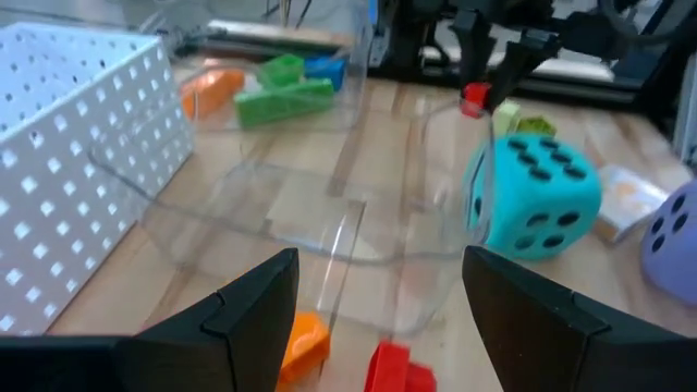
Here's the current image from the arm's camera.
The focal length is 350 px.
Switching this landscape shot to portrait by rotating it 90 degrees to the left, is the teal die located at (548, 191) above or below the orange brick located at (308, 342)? Above.
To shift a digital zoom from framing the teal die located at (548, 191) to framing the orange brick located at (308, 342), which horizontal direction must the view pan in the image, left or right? Left.
